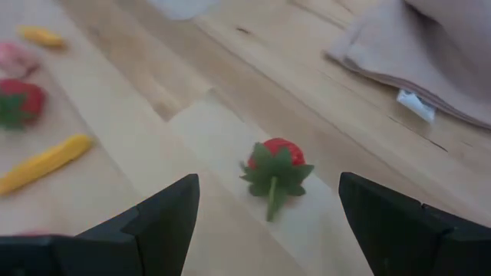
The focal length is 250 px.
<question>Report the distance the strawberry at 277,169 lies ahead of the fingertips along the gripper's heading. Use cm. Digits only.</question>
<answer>1.9</answer>
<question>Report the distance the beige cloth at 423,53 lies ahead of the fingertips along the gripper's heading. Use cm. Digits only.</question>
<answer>8.2</answer>
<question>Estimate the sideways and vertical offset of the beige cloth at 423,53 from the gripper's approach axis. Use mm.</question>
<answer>109 to the right, 52 up</answer>
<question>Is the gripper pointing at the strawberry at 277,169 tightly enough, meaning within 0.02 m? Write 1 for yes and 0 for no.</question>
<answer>1</answer>
